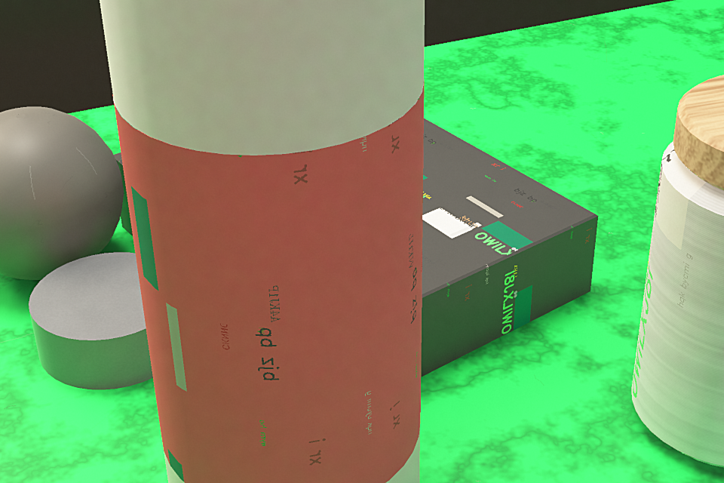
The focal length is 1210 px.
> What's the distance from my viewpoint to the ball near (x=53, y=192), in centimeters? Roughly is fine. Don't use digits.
forty-five centimetres
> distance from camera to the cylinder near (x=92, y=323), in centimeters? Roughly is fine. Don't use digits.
forty-three centimetres
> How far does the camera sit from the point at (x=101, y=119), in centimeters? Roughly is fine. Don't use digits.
sixty-one centimetres
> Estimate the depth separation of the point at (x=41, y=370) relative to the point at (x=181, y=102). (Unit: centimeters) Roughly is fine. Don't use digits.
eighteen centimetres
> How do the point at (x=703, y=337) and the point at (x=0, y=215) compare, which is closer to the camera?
the point at (x=703, y=337)
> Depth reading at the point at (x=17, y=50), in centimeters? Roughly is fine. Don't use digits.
seventy-five centimetres
